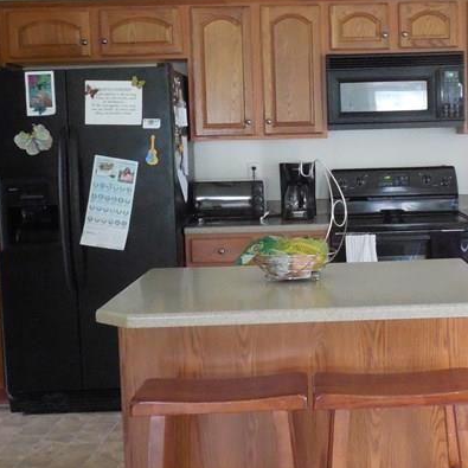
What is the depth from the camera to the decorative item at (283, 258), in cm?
289.7
